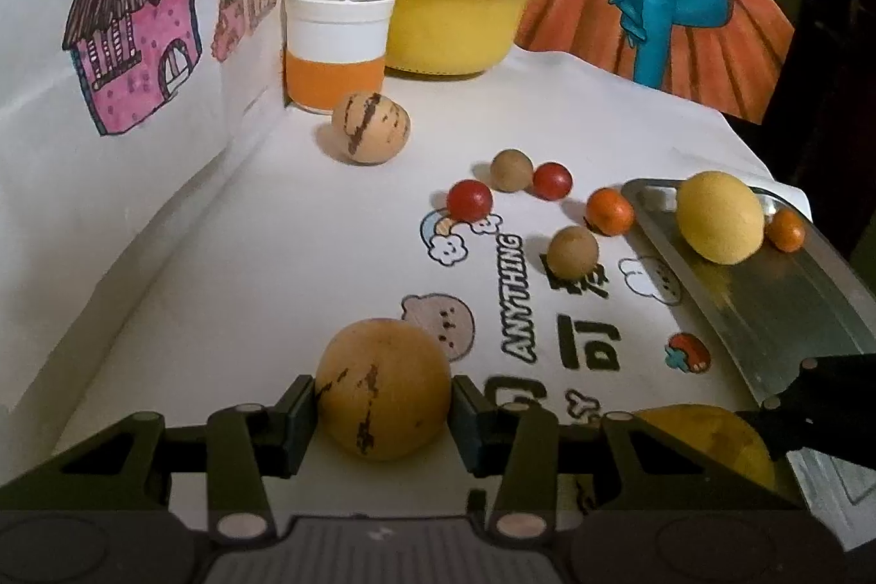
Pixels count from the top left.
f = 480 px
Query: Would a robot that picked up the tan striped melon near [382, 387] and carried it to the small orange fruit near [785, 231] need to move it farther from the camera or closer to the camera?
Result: farther
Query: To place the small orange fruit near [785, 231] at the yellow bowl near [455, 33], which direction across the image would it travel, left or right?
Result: left
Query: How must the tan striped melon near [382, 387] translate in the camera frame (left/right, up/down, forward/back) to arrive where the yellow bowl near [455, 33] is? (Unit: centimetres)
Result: 6.3cm to the right, 23.9cm up and 23.3cm forward
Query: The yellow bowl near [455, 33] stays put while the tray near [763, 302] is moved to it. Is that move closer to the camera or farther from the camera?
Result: farther
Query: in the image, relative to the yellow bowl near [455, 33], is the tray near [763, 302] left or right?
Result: right
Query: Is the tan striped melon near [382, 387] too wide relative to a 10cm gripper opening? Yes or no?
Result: no
